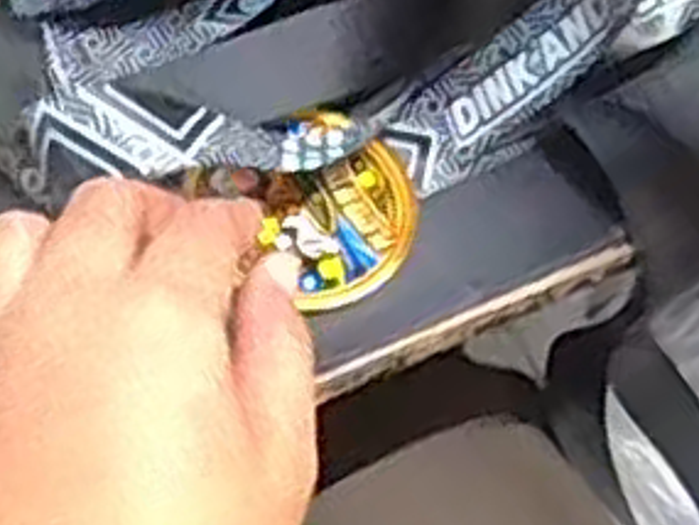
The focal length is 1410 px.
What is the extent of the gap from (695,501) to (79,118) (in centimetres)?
31.9

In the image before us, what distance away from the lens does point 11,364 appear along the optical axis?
0.922ft

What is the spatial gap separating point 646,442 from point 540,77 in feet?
0.70

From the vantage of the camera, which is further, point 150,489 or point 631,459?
point 631,459

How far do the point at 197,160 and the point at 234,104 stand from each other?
5.9 centimetres

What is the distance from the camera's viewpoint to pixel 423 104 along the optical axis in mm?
405

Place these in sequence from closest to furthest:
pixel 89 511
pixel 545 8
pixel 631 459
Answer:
1. pixel 89 511
2. pixel 545 8
3. pixel 631 459

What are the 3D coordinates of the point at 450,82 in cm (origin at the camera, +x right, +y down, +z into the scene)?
(2.9, -5.1, 40.3)

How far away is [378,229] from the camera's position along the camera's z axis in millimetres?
389

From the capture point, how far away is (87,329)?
0.28m

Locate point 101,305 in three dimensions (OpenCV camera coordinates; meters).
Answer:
(-0.050, 0.009, 0.282)

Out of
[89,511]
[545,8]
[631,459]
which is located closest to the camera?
[89,511]

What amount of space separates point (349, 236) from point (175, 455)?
12.6cm

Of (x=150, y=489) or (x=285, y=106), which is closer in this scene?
(x=150, y=489)

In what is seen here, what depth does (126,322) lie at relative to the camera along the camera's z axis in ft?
0.92

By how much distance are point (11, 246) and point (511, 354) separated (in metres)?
0.29

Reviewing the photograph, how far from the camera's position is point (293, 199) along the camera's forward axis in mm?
389

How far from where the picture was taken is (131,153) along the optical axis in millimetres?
343

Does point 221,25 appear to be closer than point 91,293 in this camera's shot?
No

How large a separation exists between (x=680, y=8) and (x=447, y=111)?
7.8 cm

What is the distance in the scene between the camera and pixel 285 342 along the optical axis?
322 mm

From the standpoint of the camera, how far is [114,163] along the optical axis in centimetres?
34.4

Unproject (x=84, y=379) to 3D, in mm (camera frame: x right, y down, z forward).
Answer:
(-52, 23, 275)
